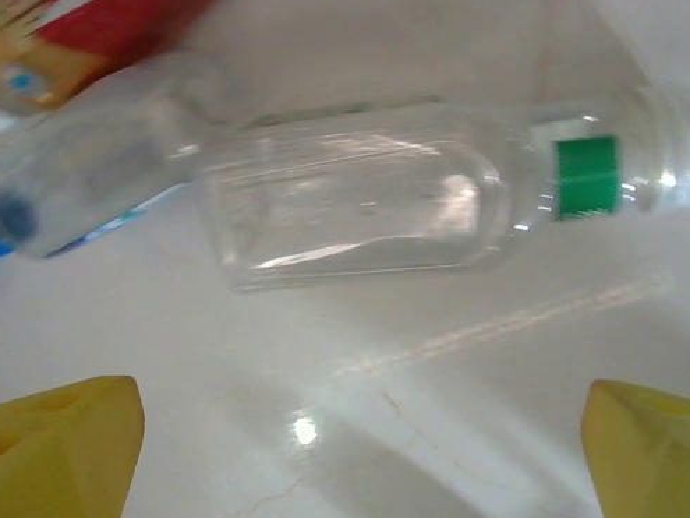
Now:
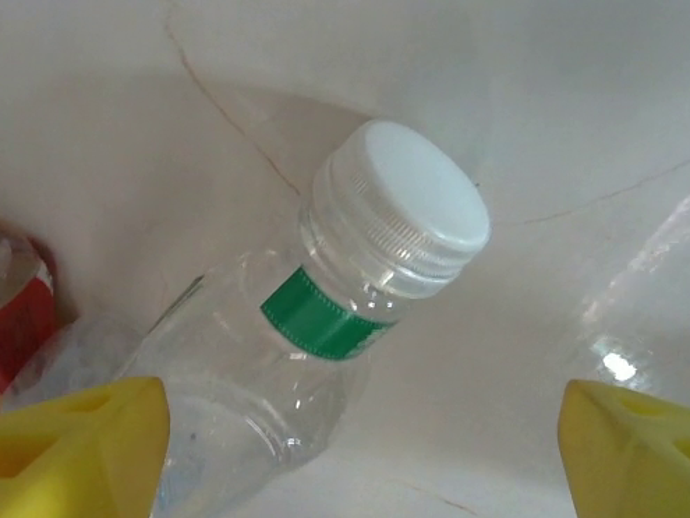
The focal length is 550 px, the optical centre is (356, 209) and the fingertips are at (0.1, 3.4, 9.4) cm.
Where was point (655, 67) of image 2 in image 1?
out of view
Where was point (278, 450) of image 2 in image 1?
[476, 249]
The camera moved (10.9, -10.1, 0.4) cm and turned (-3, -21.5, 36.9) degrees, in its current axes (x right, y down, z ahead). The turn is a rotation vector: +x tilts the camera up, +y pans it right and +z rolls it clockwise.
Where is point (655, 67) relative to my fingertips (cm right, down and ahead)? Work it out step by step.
Same point in image 1: out of view, so can't triangulate
Depth: about 11.1 cm
Right of the camera = (x - centre x) * depth / focal length = (655 - 356) * 11.1 / 550 = 6.0 cm
Down from the camera = (y - centre y) * depth / focal length = (67 - 209) * 11.1 / 550 = -2.9 cm
From the fingertips = (right, down, depth) - fingertips = (6.0, -2.9, 11.1) - (0.1, 3.4, 9.4) = (5.9, -6.3, 1.7) cm
Between the fingers? no
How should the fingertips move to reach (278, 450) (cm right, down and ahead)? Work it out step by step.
Same point in image 1: (476, 249)
Lens distortion: small
Corrected for the turn = (476, 249) rotated by (3, 21.5, -36.9) degrees = (699, 60)
Shift in x = 699 - 278 = 421 px
Pixels from centre = 699 - 356 = 343 px
Depth = (focal length * move right - pixels from centre * move ahead) / shift = (550 * 10.9 - 343 * 0.4) / 421 = (5995 - 137.2) / 421 = 5857.8 / 421 = 13.9 cm
Right of the camera = (x - centre x) * depth / focal length = (278 - 356) * 13.9 / 550 = -2.0 cm
Down from the camera = (y - centre y) * depth / focal length = (450 - 209) * 13.9 / 550 = 6.1 cm
From the fingertips = (right, down, depth) - fingertips = (-2.0, 6.1, 13.9) - (0.1, 3.4, 9.4) = (-2.1, 2.7, 4.5) cm
Between the fingers? no
